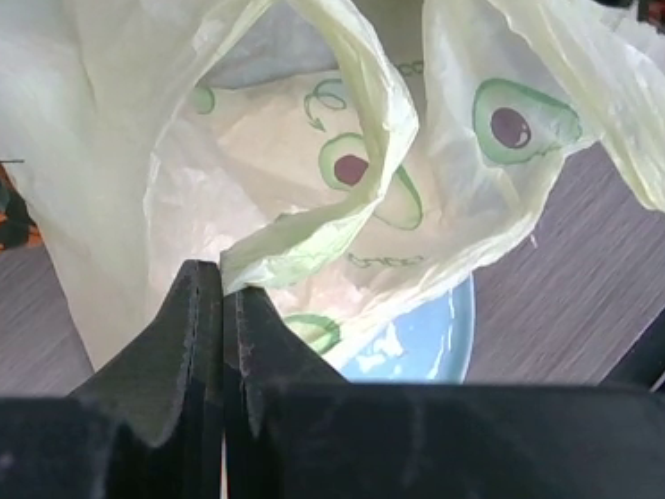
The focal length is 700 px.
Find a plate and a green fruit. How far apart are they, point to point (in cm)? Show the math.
Plate: pixel (422, 346), depth: about 38.3 cm
Green fruit: pixel (522, 126), depth: about 30.6 cm
Gap across the image: about 11.5 cm
Depth gap = 38.3 - 30.6 = 7.7 cm
Total distance = sqrt(gap across the image^2 + depth gap^2) = sqrt(11.5^2 + 7.7^2) = 13.8 cm
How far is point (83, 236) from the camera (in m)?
0.225
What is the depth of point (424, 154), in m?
0.329
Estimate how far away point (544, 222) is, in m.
0.420
